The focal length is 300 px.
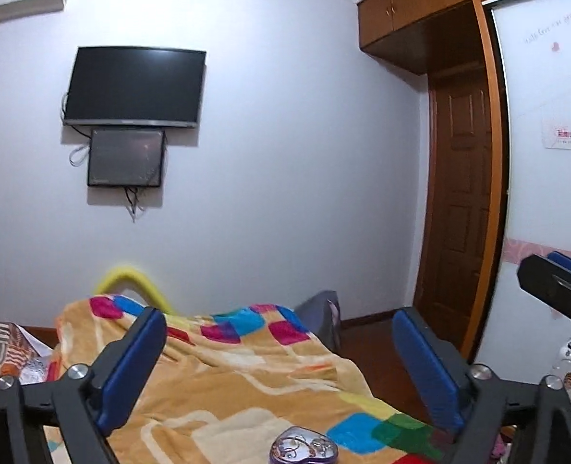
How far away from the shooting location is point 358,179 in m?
1.93

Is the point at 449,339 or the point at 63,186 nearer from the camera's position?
the point at 63,186

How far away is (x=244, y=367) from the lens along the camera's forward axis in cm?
72.3

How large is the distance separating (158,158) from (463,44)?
6.470ft

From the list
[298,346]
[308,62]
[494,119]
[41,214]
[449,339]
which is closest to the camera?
[298,346]

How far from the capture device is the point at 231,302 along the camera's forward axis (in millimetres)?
1687

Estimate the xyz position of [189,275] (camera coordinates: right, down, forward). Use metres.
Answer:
(-0.529, 0.243, 1.561)

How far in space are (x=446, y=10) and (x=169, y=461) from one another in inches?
78.42

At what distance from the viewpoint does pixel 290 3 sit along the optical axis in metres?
1.53

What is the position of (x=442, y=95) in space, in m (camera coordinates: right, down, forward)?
(1.233, -1.061, 1.905)

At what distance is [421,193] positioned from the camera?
217.6 centimetres

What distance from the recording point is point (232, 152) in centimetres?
156.1

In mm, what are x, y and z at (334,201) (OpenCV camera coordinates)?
(315, -196, 1878)

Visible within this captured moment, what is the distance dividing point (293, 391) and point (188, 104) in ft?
4.47

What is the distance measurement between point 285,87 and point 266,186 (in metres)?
0.62

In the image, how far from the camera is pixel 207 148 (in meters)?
1.50

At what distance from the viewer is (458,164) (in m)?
1.84

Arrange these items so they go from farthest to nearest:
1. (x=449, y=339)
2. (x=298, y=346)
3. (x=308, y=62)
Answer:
(x=449, y=339)
(x=308, y=62)
(x=298, y=346)

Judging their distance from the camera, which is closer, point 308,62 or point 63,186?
point 63,186

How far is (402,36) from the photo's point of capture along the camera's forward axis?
149.0 centimetres

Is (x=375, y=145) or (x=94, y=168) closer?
(x=94, y=168)

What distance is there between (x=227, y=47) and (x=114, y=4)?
77.3cm

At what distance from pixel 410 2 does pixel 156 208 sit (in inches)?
75.94
